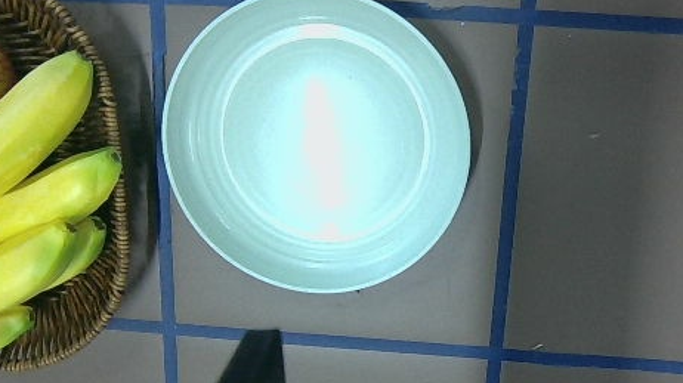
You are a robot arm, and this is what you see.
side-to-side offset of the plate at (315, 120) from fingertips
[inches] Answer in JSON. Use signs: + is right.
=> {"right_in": -3.9}
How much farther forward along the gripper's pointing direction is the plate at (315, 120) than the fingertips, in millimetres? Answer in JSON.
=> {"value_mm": 298}
